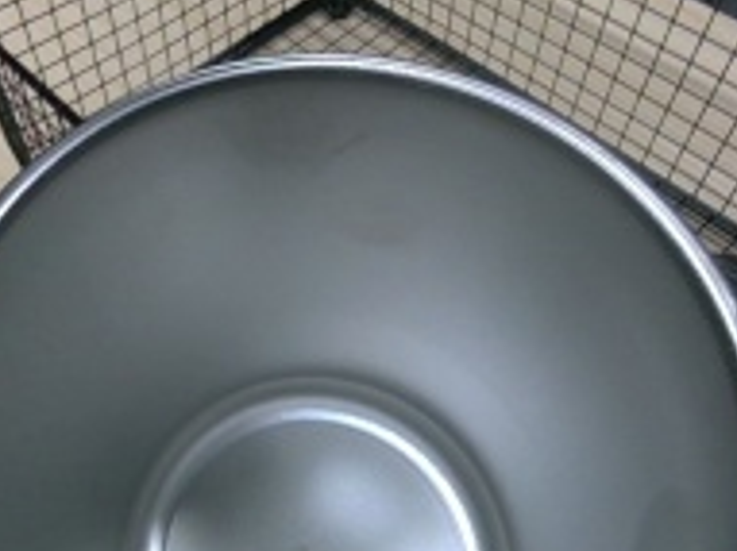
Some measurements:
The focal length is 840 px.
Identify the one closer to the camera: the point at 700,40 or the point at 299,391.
the point at 299,391

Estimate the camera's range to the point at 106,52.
~421 mm

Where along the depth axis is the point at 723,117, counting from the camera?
~415 mm

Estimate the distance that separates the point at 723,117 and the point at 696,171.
~38 mm

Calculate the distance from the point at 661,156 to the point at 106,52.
~276 mm

